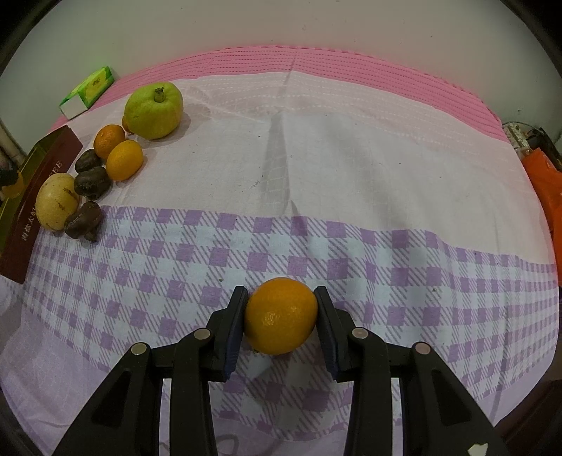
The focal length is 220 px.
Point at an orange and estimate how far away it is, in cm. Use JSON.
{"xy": [280, 317], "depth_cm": 9.0}
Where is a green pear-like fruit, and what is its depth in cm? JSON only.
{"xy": [155, 106], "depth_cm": 14.3}
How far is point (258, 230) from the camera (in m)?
0.141
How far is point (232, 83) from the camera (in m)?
0.231
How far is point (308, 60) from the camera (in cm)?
26.3
